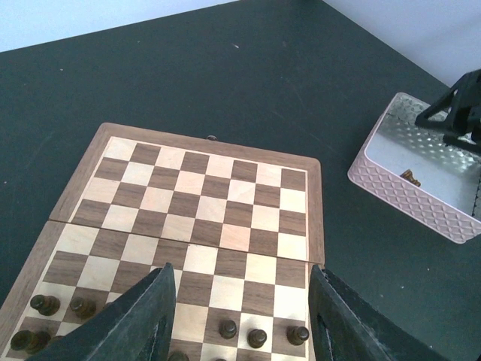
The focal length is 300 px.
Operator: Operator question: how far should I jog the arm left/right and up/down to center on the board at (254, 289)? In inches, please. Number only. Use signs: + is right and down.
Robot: 0.4, 5.7
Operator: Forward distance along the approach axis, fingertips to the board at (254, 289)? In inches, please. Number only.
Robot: 5.5
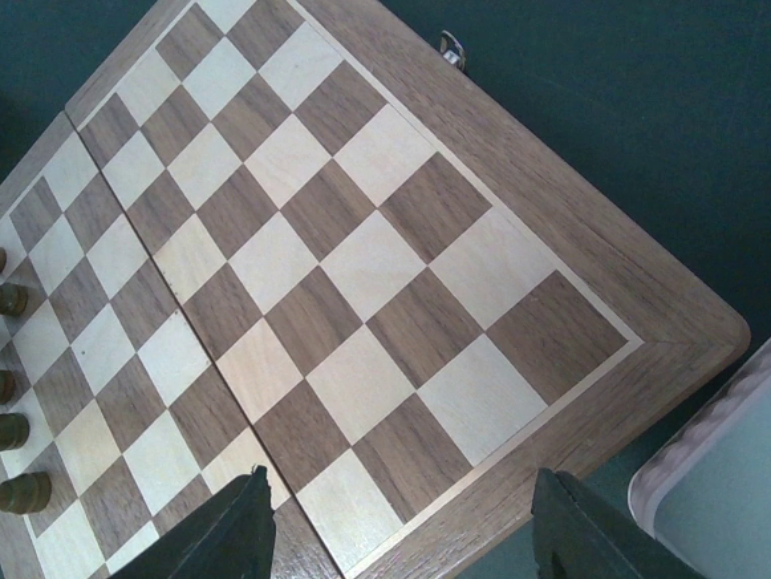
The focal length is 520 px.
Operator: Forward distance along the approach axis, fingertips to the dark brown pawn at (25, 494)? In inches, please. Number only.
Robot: 3.5
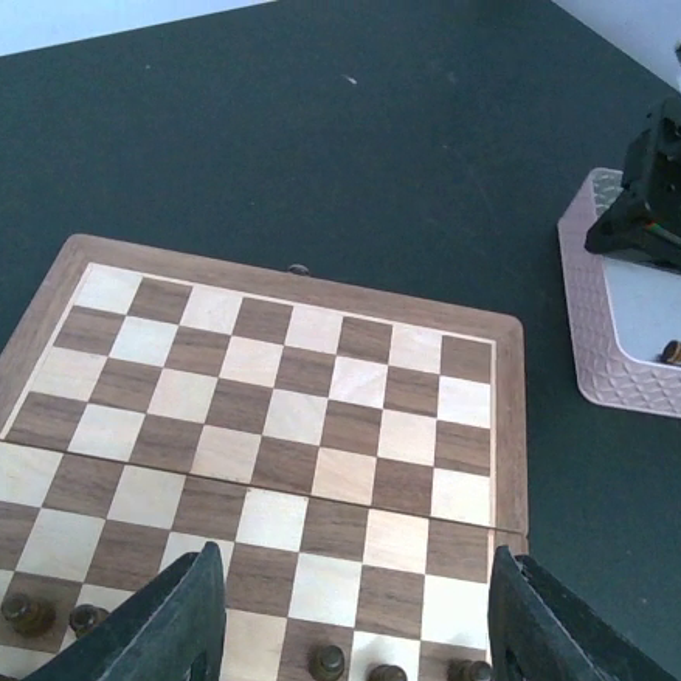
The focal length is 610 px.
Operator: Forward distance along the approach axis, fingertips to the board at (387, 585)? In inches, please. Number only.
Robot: 5.6
